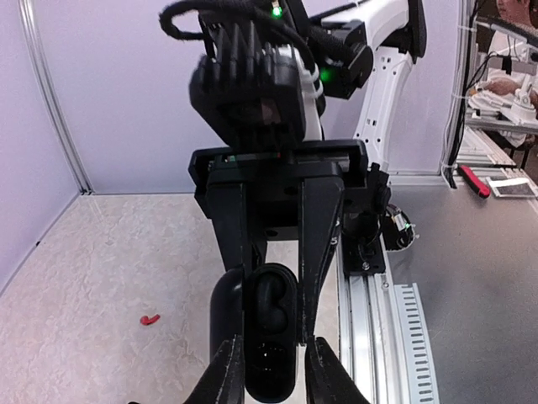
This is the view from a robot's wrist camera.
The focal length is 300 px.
With only the camera's flash lighting them and equally reflective surfaces, which should I tell someone will look dimmer, the metal rail @ column 370, row 321 or the earbud @ column 271, row 304?
(A) the earbud (B) the metal rail

B

Measuring x from the photo's centre, increasing to the left, is the metal rail @ column 370, row 321's horizontal error positive or negative?
(A) negative (B) positive

A

Is it wrong to say that the earbud @ column 271, row 304 sits right of the metal rail @ column 370, row 321 from the camera's point of view?
(A) yes (B) no

A

Moving the metal rail @ column 370, row 321 and the earbud @ column 271, row 304 only sideways so that one eclipses the other as seen from the camera, which does the eclipsing, the earbud @ column 271, row 304 or the metal rail @ column 370, row 321?
(A) the metal rail (B) the earbud

B

